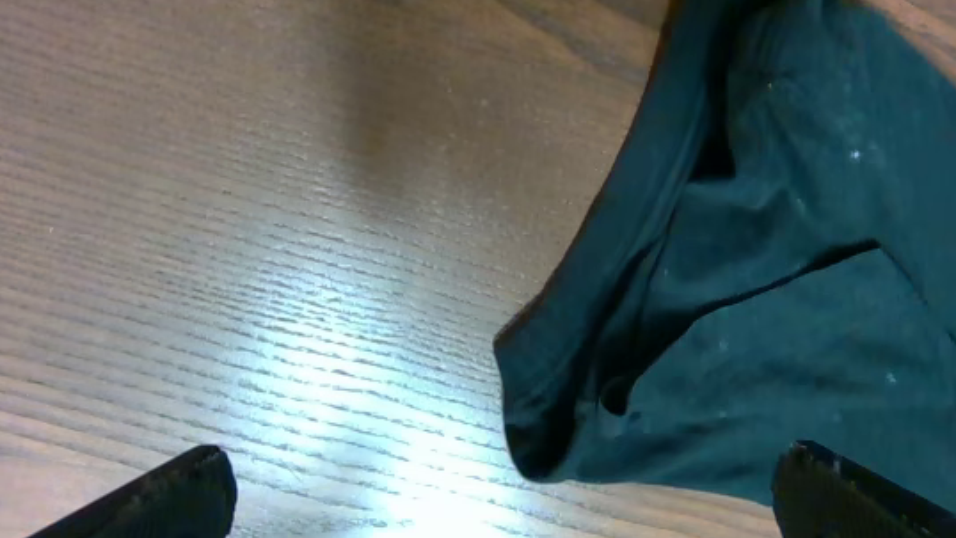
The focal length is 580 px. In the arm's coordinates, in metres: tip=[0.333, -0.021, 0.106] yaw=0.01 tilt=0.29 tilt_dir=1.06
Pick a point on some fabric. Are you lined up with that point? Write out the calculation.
Fabric: pixel (807, 290)
Spot straight below the gripper: (455, 299)
Gap right in the image: about 0.138 m
Gap up in the image: about 0.001 m
Image right, in the arm's axes = (cos(yaw), sin(yaw)) = (cos(0.01), sin(0.01)) = (1.000, 0.010)
Image up, in the arm's axes = (-sin(yaw), cos(yaw)) = (-0.010, 1.000)
Move = gap right * image right + gap up * image up = 0.138 * (1.000, 0.010) + 0.001 * (-0.010, 1.000) = (0.138, 0.002) m
New position = tip + move = (0.333, -0.021) + (0.138, 0.002) = (0.471, -0.019) m
Distance to move = sqrt(0.138^2 + 0.002^2) = 0.138 m
Lined up (within 0.02 m)? 0.138 >= 0.02, so no
